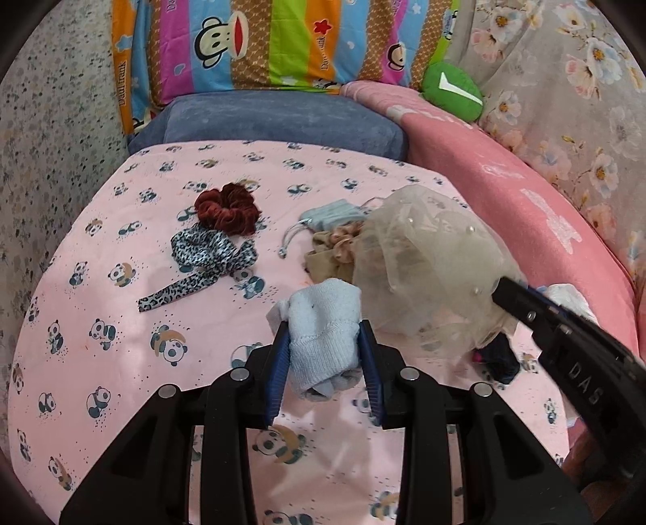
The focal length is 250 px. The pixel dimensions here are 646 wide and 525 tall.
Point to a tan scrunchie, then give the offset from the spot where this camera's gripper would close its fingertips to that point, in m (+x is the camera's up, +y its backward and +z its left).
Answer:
(335, 250), offset (0.044, -0.077, -0.010)

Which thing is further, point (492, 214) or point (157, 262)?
point (492, 214)

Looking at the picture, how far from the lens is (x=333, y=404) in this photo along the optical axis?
16.5cm

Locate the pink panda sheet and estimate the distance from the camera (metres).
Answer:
[121,343], 0.153 metres

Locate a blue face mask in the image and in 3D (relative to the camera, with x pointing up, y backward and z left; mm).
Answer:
[335,214], at (56, -290, -14)

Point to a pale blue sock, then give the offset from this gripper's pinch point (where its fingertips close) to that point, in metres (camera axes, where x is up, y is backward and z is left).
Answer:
(323, 323), offset (0.007, 0.018, 0.000)

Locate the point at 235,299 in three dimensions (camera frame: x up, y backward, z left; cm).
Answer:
(-3.3, -20.7, 7.7)

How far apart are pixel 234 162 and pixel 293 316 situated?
1.076 feet

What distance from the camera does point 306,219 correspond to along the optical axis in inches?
10.94

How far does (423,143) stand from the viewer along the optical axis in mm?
650

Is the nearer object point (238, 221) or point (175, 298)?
point (175, 298)

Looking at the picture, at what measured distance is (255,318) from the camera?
201 millimetres

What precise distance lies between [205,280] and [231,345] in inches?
2.57

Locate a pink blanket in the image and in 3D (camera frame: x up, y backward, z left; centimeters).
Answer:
(525,210), at (11.7, -41.7, -45.7)

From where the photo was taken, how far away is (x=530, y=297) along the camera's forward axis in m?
0.10

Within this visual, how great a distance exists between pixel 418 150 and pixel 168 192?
2.287 ft

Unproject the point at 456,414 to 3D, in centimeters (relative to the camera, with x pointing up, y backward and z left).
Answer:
(-4.8, -6.0, -4.2)

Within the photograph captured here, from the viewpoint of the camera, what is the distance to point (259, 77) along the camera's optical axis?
2.270 ft

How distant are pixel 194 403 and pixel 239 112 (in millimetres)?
638

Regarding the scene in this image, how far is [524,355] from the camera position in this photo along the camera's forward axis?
0.22 metres

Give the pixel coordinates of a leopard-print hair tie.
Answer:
[206, 259]

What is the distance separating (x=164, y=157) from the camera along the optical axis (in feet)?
1.15

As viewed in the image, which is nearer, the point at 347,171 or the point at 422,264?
the point at 422,264
